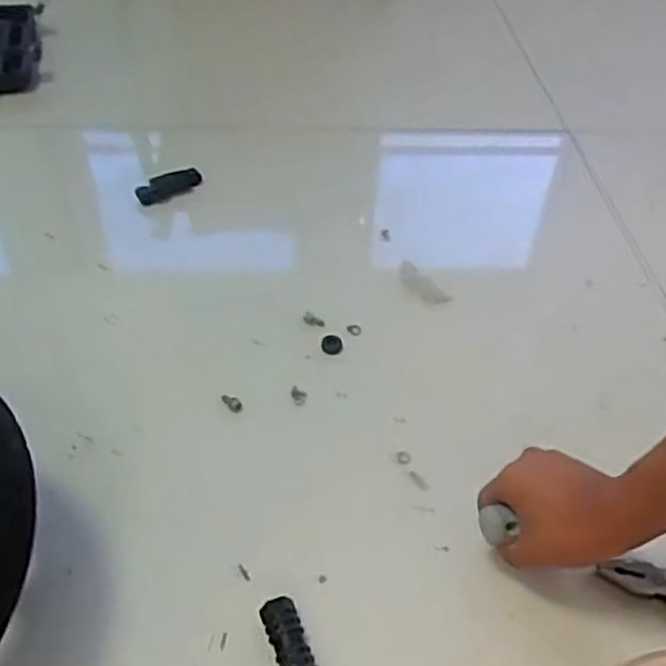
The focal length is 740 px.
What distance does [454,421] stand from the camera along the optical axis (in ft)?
2.224

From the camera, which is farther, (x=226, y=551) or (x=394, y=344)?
(x=394, y=344)

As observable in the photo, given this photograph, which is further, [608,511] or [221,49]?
[221,49]

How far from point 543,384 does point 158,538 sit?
1.256 ft

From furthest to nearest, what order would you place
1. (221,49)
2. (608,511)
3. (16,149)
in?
(221,49) → (16,149) → (608,511)

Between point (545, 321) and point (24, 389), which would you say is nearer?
point (24, 389)

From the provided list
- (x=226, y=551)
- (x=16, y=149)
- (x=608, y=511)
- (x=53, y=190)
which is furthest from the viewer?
(x=53, y=190)

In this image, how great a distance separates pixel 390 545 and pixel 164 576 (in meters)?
0.173

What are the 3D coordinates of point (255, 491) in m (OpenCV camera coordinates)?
(-0.063, 0.130, 0.609)

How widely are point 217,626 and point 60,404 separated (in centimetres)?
24.9

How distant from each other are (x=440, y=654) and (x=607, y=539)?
0.142m

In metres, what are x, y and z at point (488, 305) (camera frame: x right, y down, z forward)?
(0.163, -0.028, 0.778)

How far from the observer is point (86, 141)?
112.4 cm

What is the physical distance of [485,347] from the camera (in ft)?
2.436

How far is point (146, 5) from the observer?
1.318 m

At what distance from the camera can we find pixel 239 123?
1.552 m

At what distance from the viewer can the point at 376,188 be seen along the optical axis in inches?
76.26

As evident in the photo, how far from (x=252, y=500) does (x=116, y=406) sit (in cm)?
15.4

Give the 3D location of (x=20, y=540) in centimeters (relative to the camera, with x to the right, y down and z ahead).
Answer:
(-18.4, 12.2, 43.4)

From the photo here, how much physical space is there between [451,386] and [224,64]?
999 mm

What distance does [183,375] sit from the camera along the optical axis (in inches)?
27.05

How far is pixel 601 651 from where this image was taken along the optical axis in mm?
516

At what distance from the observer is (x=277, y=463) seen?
62.9 cm
